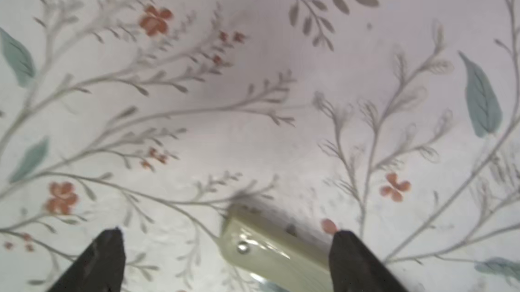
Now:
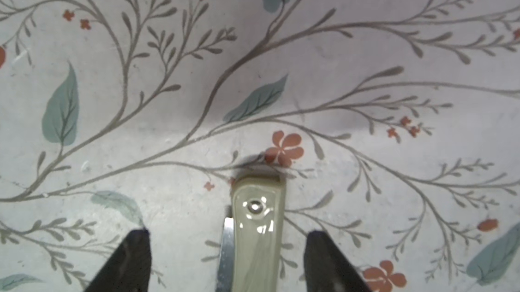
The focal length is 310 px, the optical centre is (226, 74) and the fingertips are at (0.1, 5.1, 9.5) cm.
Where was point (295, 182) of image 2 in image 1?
[78, 226]
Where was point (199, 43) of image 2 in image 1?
out of view
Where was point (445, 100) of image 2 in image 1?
[179, 126]
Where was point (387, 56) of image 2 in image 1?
[120, 100]
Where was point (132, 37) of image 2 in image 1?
out of view
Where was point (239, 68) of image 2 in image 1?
[12, 137]
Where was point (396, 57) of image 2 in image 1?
[128, 99]
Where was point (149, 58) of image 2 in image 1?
out of view
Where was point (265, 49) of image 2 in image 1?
[27, 117]
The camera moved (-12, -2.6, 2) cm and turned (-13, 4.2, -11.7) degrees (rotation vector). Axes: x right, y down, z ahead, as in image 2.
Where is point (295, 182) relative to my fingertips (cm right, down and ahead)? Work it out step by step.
In image 1: (78, 226)
Lens distortion: small
Without the rotation = (78, 226) rotated by (13, -4.2, 11.7) degrees = (40, 118)
Disparity in x = 40 - 295 = -255 px
Pixels from centre = 40 - 226 = -186 px
Depth = (focal length * move right - pixels from centre * move ahead) / disparity = (310 * (-12) - (-186) * 2) / (-255) = (-3720 - (-372)) / (-255) = -3348 / (-255) = 13.1 cm
Right of the camera: about 2.9 cm
Down from the camera: about 4.3 cm
From the fingertips = (right, down, depth) - fingertips = (2.9, 4.3, 13.1) - (0.1, 5.1, 9.5) = (2.8, -0.8, 3.6) cm
Would the fingertips close on that exact spot? no
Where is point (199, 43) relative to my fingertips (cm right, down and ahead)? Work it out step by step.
In image 1: out of view, so can't triangulate
Estimated depth: about 11.9 cm
Right of the camera = (x - centre x) * depth / focal length = (199 - 226) * 11.9 / 310 = -1.0 cm
Down from the camera = (y - centre y) * depth / focal length = (43 - 74) * 11.9 / 310 = -1.2 cm
From the fingertips = (right, down, depth) - fingertips = (-1.0, -1.2, 11.9) - (0.1, 5.1, 9.5) = (-1.1, -6.3, 2.4) cm
Would the fingertips close on that exact spot? no
